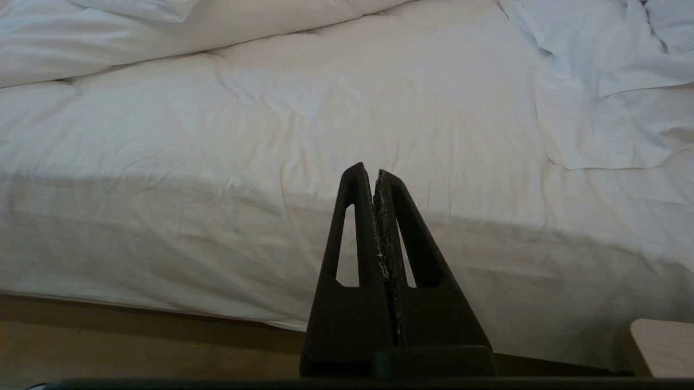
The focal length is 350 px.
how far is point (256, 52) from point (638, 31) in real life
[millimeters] ~518 millimeters
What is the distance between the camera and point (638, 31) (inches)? Approximately 16.3 inches.
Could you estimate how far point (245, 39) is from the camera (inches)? 23.0 inches.
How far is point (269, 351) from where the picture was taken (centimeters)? Close to 76.4 centimeters.
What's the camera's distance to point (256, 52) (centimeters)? Estimated at 56.8 centimeters.
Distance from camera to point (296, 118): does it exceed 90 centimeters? Nope.
